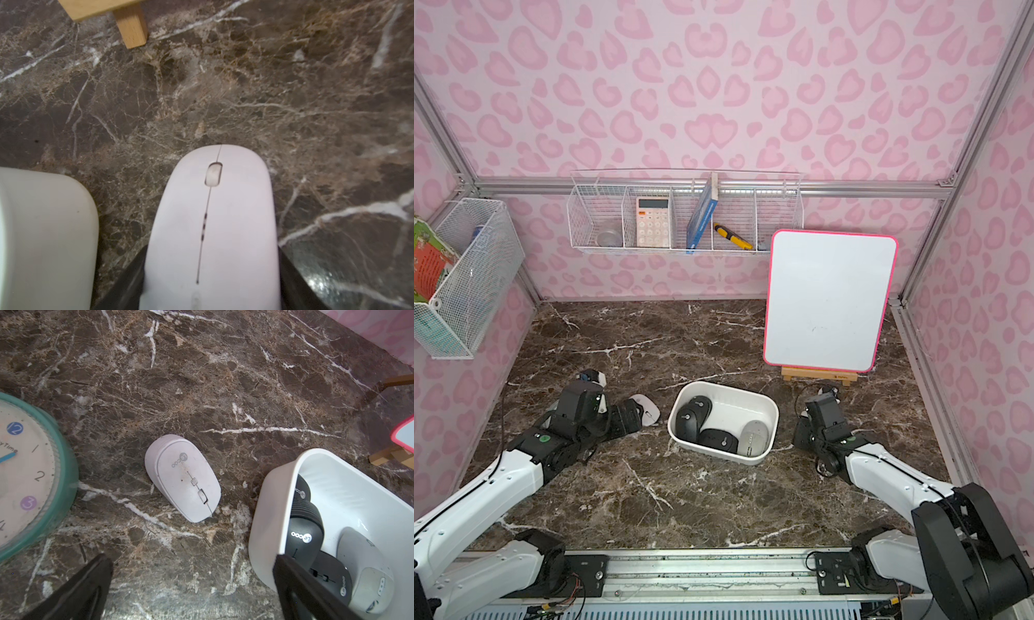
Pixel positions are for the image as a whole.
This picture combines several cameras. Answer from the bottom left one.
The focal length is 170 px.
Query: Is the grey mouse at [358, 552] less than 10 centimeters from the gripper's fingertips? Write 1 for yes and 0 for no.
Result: 0
